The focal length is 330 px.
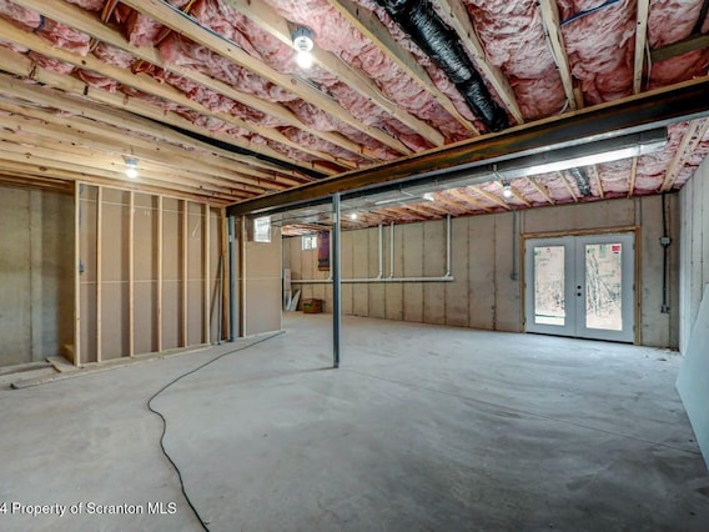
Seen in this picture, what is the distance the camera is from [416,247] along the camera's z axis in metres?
8.08

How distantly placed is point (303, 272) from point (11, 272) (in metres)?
6.89

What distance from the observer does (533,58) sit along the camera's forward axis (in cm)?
201

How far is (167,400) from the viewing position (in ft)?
10.6

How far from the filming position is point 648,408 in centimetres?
287

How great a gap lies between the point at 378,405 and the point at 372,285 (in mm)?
6029

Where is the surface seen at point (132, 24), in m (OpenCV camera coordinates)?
(-1.18, -1.29, 1.79)

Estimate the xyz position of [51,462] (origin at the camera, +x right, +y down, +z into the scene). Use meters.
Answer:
(-1.98, 1.29, 2.20)

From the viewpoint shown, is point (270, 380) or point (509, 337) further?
point (509, 337)

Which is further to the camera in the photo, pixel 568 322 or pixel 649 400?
pixel 568 322

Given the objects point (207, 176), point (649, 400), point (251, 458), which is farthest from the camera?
point (207, 176)

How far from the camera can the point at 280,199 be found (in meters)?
5.08

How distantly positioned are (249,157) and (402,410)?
2.99 m

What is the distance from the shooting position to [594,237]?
5706mm

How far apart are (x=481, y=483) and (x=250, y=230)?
5534mm

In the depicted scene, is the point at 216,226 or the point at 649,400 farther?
the point at 216,226

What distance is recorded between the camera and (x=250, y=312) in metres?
6.41

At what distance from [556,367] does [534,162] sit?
260 cm

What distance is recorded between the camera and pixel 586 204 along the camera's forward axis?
5759 millimetres

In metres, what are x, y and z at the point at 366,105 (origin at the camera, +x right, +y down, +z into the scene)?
(0.10, -1.25, 2.57)

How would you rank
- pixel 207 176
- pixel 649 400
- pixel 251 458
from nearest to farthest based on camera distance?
1. pixel 251 458
2. pixel 649 400
3. pixel 207 176

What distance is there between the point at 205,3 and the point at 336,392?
3.14m

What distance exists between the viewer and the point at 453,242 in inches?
292
